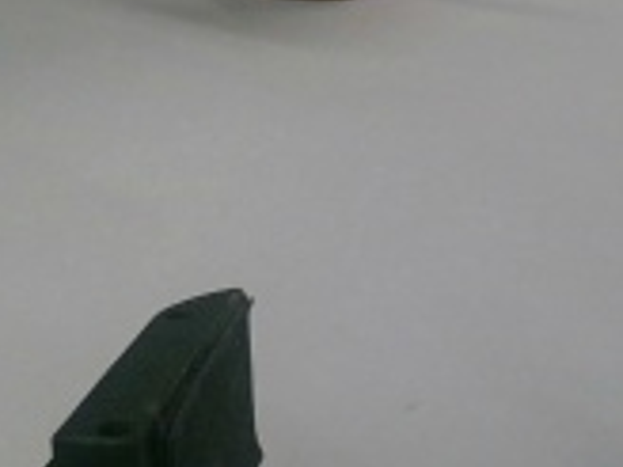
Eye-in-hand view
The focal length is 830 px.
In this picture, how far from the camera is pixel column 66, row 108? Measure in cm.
30 centimetres
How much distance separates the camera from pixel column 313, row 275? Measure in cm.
21 centimetres
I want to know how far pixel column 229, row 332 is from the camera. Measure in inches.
4 inches
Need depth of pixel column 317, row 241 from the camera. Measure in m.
0.22 metres
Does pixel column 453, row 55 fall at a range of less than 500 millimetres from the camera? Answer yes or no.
yes
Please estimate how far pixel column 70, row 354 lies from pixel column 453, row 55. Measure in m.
0.16 metres
